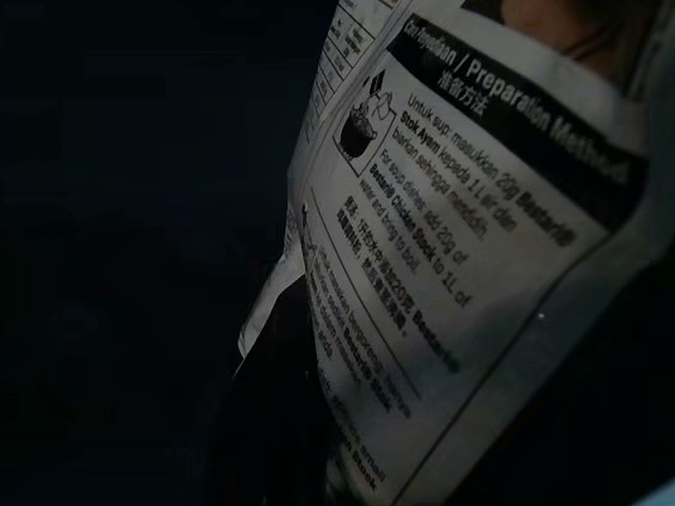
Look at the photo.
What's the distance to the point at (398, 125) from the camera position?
Roughly 7.2 centimetres.

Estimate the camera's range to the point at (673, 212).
Roughly 6.0 centimetres.

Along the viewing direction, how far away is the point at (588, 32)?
Roughly 7.2 centimetres.

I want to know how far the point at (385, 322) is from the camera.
Roughly 6.7 centimetres.

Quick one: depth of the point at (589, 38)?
Roughly 7.1 centimetres.

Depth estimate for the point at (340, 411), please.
Roughly 7.1 centimetres.

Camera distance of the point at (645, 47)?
Roughly 6.4 centimetres.

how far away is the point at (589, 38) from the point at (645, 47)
Roughly 1.0 centimetres.

